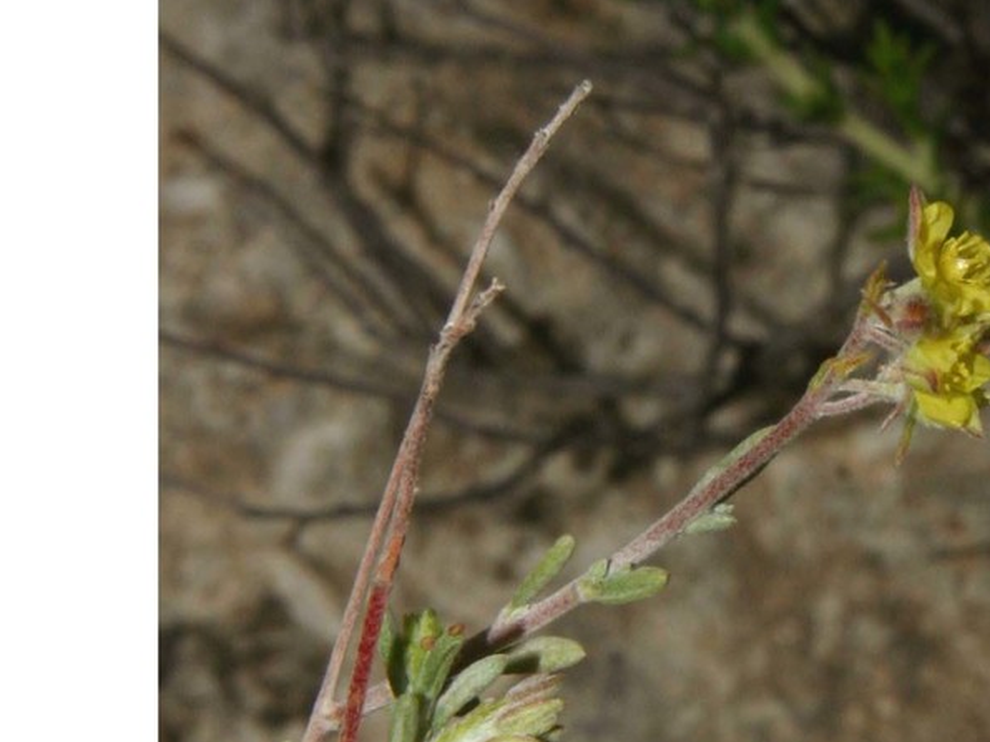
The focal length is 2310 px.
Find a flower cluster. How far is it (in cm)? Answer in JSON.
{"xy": [942, 322], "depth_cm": 17.9}
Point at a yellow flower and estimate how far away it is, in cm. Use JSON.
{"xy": [955, 268], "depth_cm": 18.3}
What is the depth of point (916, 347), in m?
0.179
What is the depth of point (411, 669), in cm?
18.4
